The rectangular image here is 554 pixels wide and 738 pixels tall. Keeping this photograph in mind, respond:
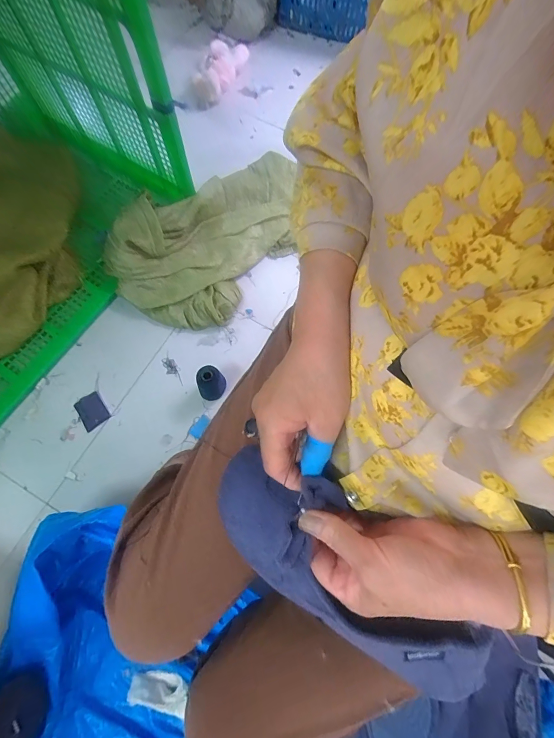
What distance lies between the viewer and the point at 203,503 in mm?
334

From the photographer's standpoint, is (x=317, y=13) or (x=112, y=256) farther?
(x=317, y=13)

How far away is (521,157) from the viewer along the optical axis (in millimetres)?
146

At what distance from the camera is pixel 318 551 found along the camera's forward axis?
0.926 feet

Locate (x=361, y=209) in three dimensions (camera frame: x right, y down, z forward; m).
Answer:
(0.069, -0.130, 0.286)

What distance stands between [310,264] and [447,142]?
0.14m

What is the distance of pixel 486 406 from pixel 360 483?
129mm

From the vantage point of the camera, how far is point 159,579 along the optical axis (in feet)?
1.03

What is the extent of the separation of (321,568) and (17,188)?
118.2cm

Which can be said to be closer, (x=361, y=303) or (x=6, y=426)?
(x=361, y=303)

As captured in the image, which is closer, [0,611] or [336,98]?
[336,98]

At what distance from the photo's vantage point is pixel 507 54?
14.0 centimetres

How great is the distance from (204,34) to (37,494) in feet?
5.59

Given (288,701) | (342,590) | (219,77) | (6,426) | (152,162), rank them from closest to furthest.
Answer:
(342,590) → (288,701) → (6,426) → (152,162) → (219,77)

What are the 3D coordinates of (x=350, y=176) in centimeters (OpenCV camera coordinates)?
(6.1, -16.0, 29.2)

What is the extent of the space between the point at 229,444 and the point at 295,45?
1500 mm

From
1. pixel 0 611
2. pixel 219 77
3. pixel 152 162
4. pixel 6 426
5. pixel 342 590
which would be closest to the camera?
pixel 342 590

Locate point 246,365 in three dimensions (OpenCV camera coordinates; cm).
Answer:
(-7.7, -1.0, 88.9)

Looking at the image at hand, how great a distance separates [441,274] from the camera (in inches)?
6.84

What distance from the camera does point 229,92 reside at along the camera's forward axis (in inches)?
45.38

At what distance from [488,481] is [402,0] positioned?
23.2 centimetres

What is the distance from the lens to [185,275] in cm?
91.3

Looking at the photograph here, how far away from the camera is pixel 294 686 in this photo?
11.78 inches
